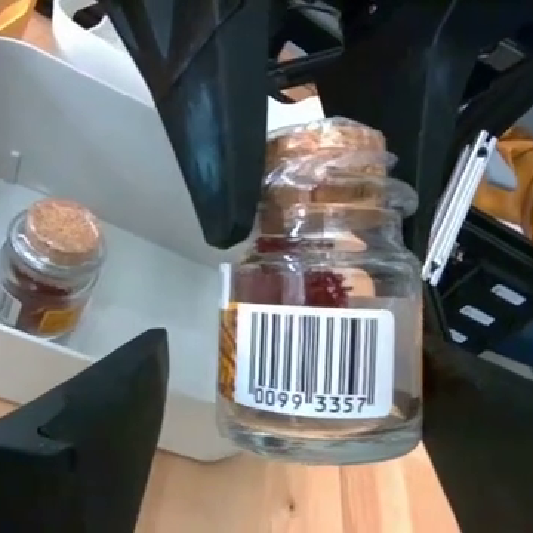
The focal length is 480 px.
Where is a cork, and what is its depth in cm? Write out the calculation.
Location: (64, 236)
Edge pixels: (25, 233), (99, 233)
Size in pixels = 99 - 25 = 74 px
Actual size ≈ 2.7 cm
Depth = focal length × actual size / size in pixels = 480 × 2.7 / 74 = 17.5 cm
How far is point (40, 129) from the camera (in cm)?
24.0
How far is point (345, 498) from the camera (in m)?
0.243
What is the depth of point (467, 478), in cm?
8.1
